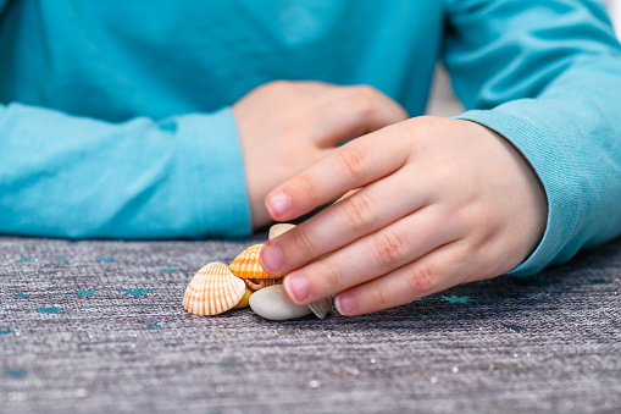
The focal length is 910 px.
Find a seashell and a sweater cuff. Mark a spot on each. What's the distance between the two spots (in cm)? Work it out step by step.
Seashell: pixel (276, 304), depth ≈ 34.3 cm
Sweater cuff: pixel (548, 180), depth ≈ 36.5 cm
Difference in the image plane ≈ 11.9 cm
Depth difference = 36.5 - 34.3 = 2.2 cm
Straight-line distance = √(difference in the image plane² + depth difference²) = √(11.9² + 2.2²) = 12.1 cm
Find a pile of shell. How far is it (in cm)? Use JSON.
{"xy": [245, 288], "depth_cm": 35.6}
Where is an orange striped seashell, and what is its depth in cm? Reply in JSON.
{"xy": [212, 291], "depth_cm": 34.8}
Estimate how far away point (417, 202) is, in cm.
34.0
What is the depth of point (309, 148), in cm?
46.8
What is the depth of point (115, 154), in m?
0.466
